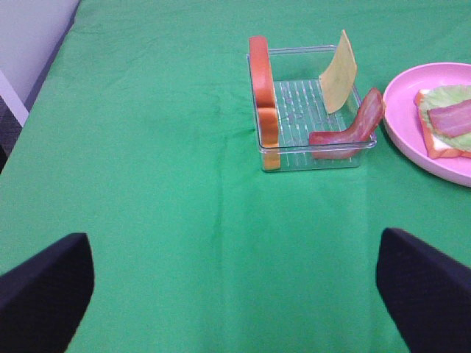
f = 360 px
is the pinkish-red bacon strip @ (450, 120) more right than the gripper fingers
yes

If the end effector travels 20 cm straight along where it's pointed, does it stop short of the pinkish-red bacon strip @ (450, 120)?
yes

